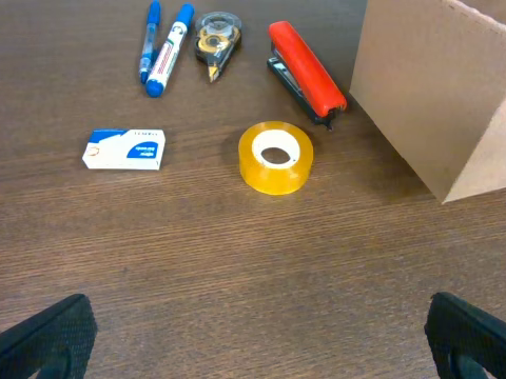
Q: How far apart, point to point, are the roll near column 275, row 178 and the marker near column 162, row 67?
(a) 12.2 inches
(b) 50.8 inches
(c) 5.9 inches
(d) 24.8 inches
A: (c)
Q: Edge to edge, how wide is the roll near column 275, row 178?
(a) 4.6 inches
(b) 1.3 inches
(c) 3.0 inches
(d) 2.0 inches
A: (d)
Q: How far is the marker near column 162, row 67 from me, looking through this camera?
(a) 11.7 inches
(b) 5.9 inches
(c) 23.2 inches
(d) 45.8 inches
A: (a)
